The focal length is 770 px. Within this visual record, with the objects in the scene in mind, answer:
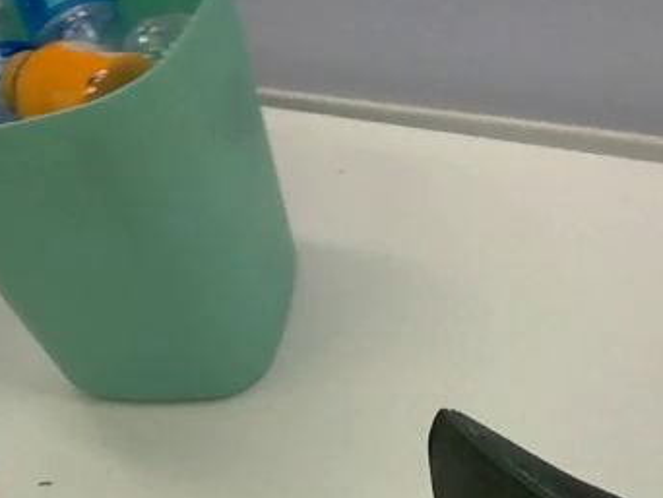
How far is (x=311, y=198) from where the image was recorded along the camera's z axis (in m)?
0.71

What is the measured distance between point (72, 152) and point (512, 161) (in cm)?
41.3

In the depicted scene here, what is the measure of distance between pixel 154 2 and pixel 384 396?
1.015ft

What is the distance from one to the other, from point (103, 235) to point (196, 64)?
108 mm

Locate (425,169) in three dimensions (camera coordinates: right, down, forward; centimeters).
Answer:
(8.1, -6.9, 70.8)

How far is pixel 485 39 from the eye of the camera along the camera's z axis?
711 mm

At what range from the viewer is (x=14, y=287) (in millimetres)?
469

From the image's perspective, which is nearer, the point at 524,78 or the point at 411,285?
the point at 411,285

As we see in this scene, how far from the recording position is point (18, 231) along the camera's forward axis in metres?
0.42

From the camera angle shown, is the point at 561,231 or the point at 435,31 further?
the point at 435,31

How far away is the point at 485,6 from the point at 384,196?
17.8 cm

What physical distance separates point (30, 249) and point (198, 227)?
0.10 m

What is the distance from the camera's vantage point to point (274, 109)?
86.0 centimetres

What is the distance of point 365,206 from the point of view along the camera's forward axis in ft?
2.25

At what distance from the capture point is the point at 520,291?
0.57 meters

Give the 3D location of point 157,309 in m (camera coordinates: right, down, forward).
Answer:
(-0.110, 0.038, 0.477)

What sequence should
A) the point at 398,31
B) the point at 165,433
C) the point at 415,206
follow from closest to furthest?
the point at 165,433 → the point at 415,206 → the point at 398,31

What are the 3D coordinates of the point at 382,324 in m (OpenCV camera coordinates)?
(0.037, 0.056, 0.572)

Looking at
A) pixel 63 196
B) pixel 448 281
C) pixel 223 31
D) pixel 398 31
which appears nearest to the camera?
pixel 63 196

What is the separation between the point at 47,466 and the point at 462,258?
1.152ft

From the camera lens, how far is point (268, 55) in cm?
86.0

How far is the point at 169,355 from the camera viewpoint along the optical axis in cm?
50.9

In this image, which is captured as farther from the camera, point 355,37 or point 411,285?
point 355,37
